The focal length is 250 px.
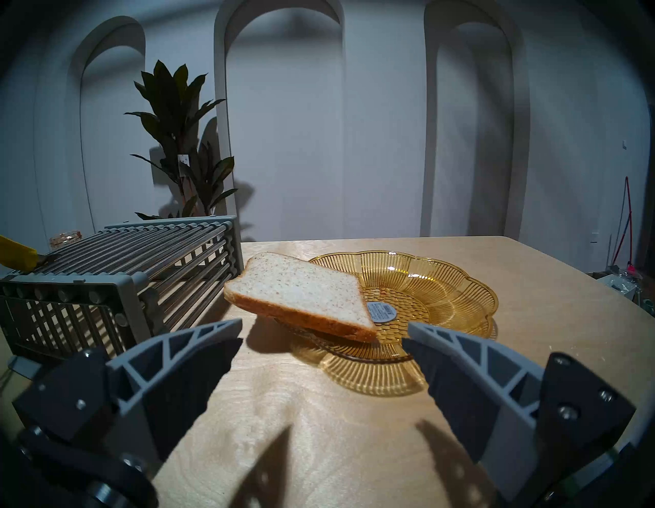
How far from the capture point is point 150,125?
1.20m

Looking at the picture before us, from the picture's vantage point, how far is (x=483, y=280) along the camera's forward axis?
0.33 metres

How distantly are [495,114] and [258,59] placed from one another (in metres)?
1.73

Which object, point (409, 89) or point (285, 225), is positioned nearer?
point (409, 89)

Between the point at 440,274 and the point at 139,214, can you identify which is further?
the point at 139,214

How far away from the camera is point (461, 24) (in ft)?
4.62

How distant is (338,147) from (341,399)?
68.35 inches

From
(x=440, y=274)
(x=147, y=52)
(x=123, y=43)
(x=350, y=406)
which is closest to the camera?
(x=350, y=406)

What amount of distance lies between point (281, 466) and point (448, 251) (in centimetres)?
43.3

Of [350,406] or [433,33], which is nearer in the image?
[350,406]

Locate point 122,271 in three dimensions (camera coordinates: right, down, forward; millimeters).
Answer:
(-144, 12, 161)

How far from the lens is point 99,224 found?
1.79 meters

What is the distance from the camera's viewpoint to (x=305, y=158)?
1705mm

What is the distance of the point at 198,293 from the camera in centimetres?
23.7

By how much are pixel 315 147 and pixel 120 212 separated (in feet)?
5.25

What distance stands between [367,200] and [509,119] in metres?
1.29

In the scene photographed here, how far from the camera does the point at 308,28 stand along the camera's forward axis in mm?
1435

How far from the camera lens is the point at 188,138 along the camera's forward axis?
1.44 meters

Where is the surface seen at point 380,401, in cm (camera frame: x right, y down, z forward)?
(3.7, 9.8, 15.9)

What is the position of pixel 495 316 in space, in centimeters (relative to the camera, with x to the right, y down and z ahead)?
(18.3, 6.6, 24.9)

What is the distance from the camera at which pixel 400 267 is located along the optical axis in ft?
1.07

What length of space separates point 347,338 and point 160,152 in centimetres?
183.1

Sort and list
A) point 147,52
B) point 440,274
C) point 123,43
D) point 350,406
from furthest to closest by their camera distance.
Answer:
1. point 123,43
2. point 147,52
3. point 440,274
4. point 350,406
